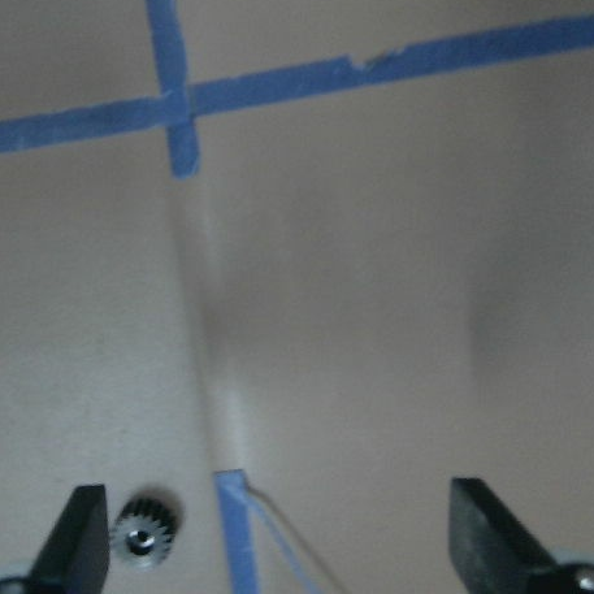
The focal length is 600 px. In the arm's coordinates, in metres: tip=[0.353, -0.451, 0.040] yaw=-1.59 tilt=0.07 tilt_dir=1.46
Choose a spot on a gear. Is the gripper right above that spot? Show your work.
Gear: pixel (144, 525)
Spot straight below the gripper: (274, 431)
Gap right in the image ≈ -0.046 m
Gap up in the image ≈ -0.034 m
Image right, in the arm's axes = (cos(yaw), sin(yaw)) = (cos(-1.59), sin(-1.59)) = (-0.019, -1.000)
Image up, in the arm's axes = (-sin(yaw), cos(yaw)) = (1.000, -0.019)
Move = gap right × image right + gap up × image up = -0.046 × (-0.019, -1.000) + (-0.034) × (1.000, -0.019) = (-0.033, 0.047) m
Target = tip + move = (0.353, -0.451) + (-0.033, 0.047) = (0.320, -0.404) m
Distance to move = √((-0.033)² + 0.047²) = 0.057 m
Lined up (within 0.02 m)? 0.057 ≥ 0.02, so no
